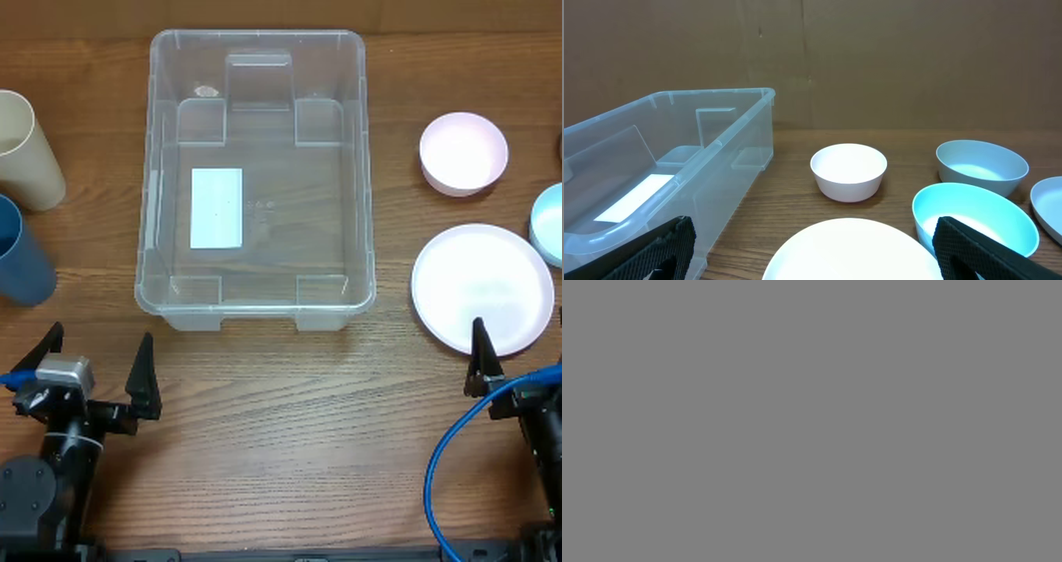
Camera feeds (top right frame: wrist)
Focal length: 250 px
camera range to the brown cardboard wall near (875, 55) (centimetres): 54.2
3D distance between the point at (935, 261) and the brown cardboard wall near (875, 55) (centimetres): 41.8
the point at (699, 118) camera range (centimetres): 54.8
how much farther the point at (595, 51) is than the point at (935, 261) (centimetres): 38.2
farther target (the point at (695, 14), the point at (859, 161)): point at (695, 14)
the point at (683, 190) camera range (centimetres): 24.0
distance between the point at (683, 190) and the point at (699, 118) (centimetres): 34.4
